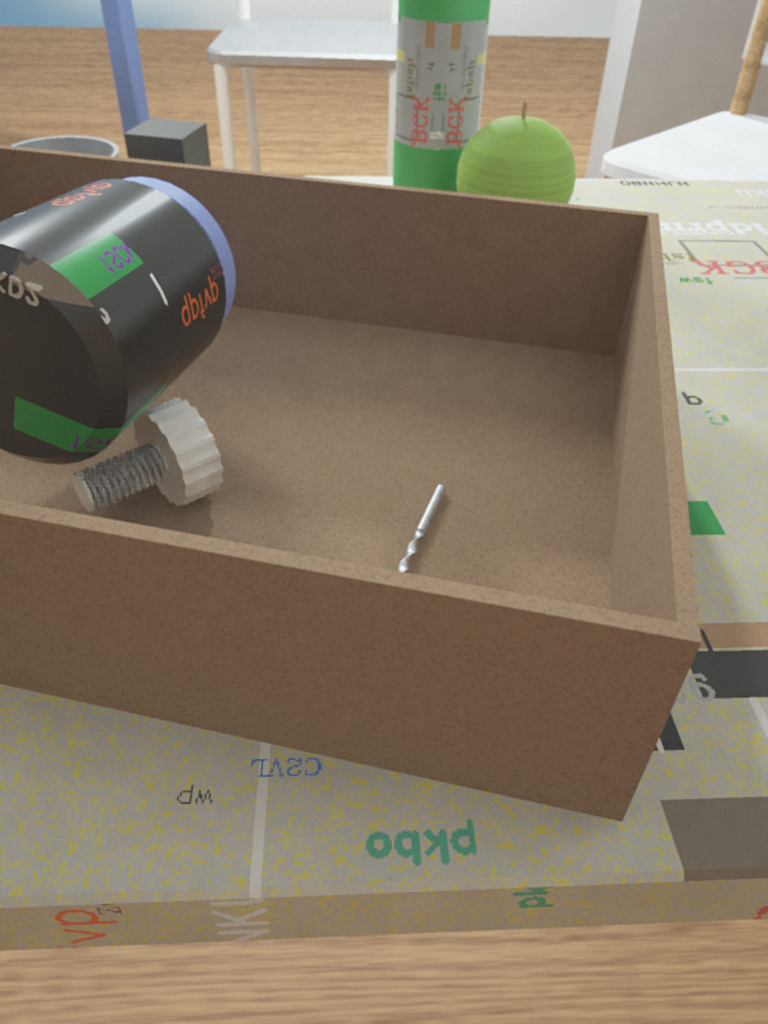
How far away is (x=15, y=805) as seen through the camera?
21.3 cm

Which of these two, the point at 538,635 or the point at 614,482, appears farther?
the point at 614,482

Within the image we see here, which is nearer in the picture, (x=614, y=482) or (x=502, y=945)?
(x=614, y=482)

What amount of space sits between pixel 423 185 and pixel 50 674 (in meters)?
0.446

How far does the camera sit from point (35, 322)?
0.232 metres

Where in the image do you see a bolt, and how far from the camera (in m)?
(160, 459), 0.289 m

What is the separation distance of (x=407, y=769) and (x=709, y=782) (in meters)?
0.086

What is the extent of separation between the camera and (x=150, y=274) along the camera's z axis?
0.259m

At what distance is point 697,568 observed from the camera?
0.290 m

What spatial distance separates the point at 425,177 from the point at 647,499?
399 mm

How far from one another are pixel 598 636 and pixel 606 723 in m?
0.031

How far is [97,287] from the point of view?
0.774 ft

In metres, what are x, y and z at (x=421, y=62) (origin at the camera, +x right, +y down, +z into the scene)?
(0.024, -0.291, 0.509)

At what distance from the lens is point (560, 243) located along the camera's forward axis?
0.373m

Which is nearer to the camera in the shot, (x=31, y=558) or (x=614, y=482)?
(x=31, y=558)

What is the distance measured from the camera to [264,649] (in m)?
0.202

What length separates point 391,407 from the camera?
1.187 ft

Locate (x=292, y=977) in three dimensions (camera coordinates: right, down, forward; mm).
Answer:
(-86, 435, 736)
